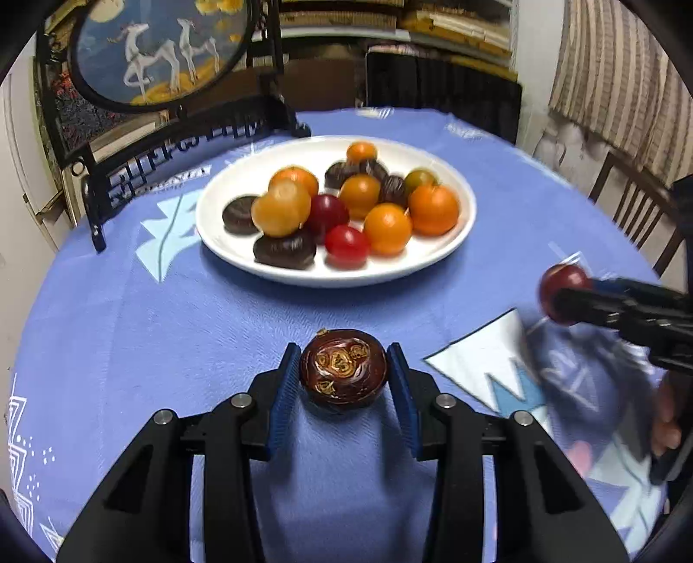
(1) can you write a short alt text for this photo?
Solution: a robot gripper at a table with a blue patterned tablecloth and a white dish of colorful fruit.
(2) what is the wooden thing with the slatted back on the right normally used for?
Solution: sitting on
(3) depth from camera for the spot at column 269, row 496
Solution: Depth: 9.8 centimetres.
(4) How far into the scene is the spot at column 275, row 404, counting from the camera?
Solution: Somewhere near 7.8 centimetres.
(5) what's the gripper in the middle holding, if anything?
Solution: a shiny dark brown round object
